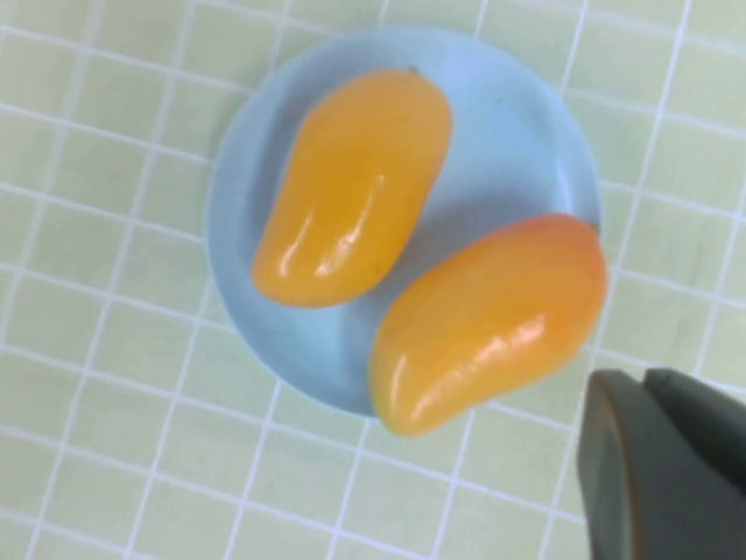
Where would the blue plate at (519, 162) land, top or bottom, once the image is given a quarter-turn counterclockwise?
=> top
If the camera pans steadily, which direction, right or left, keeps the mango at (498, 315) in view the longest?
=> right
